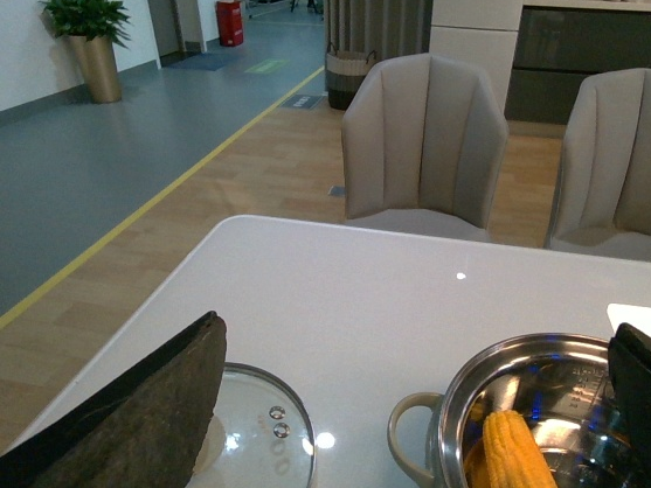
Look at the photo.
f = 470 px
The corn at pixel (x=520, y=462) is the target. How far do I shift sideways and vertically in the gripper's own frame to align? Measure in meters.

right 0.098, down 0.241

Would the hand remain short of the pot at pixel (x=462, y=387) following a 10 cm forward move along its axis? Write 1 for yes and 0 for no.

1

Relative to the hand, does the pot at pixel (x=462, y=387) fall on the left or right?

right

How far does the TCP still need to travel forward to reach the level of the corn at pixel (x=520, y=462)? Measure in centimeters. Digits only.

13.0

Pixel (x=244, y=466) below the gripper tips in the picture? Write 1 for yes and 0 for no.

1

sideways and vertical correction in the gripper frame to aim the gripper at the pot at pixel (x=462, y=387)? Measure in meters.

right 0.062, down 0.218

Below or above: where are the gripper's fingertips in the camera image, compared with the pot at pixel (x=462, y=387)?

above

